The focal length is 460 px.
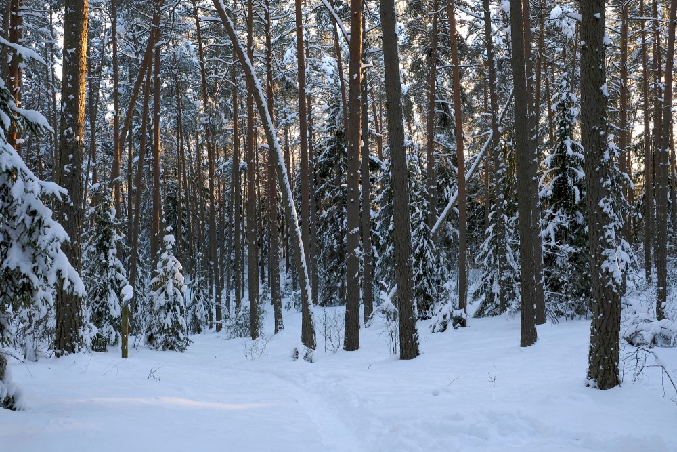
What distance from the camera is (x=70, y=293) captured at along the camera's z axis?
4.73 m

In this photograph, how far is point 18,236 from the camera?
4.07m

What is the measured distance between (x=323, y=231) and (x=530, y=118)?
15.5m

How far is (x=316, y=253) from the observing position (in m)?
22.8

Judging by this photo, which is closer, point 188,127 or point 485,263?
point 485,263

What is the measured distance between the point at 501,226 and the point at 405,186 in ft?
22.0

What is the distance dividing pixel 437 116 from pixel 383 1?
453 inches

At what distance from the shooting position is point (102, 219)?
1238cm

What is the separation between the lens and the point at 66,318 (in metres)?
8.01

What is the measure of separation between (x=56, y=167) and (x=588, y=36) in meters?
8.90

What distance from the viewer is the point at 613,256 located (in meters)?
5.60

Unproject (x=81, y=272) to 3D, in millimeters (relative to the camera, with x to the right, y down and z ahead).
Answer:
(-4925, 896, 8742)

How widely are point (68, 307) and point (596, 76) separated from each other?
8.94 metres

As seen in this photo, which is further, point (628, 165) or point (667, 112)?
point (628, 165)

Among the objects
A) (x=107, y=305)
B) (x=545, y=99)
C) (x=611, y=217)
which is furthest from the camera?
(x=545, y=99)

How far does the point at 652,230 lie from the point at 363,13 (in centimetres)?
1488

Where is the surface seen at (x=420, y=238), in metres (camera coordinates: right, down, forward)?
(3.04, 0.48, 17.02)

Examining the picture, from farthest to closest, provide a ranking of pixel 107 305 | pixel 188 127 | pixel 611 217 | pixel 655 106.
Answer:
pixel 188 127 > pixel 655 106 > pixel 107 305 > pixel 611 217

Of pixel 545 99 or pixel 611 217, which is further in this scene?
pixel 545 99

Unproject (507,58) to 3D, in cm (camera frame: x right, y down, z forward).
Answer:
(589, -583, 1590)

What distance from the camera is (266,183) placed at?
106 feet

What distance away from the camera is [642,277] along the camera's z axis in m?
18.7

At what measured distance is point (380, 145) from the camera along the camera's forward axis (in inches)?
952
